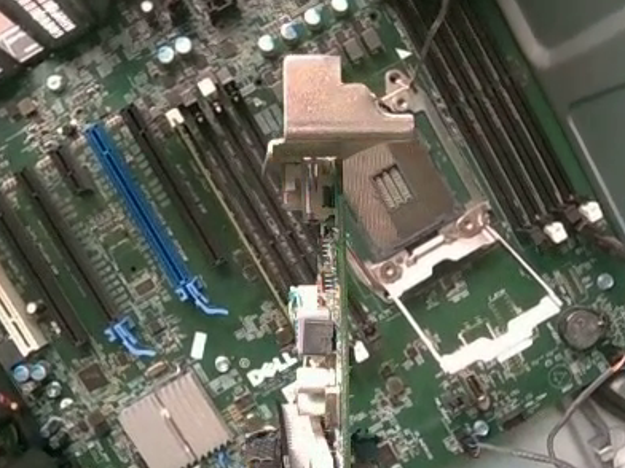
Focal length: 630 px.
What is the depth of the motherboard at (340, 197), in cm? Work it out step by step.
Actual size: about 30.7 cm
Opposite edges: (8, 375), (538, 92)
Size in the image = sqrt((538 - 8)^2 + (375 - 92)^2) = 601 px
Distance from the camera = focal length * actual size / size in the image = 630 * 30.7 / 601 = 32.2 cm
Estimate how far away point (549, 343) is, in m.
0.330
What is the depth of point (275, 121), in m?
0.315
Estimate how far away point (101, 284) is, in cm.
31.4
